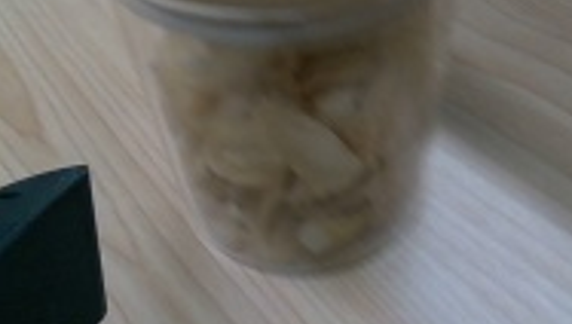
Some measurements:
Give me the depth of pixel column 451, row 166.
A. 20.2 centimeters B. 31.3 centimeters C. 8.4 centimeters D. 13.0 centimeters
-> A
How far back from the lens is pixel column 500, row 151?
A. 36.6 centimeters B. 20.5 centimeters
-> B
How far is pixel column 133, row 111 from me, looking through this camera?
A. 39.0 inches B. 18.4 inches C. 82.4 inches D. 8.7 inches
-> D
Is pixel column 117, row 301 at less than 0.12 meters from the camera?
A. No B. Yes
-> A
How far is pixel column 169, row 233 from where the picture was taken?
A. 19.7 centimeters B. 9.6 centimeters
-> A
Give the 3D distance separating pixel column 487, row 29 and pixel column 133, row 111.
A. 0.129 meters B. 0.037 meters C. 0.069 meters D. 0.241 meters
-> A
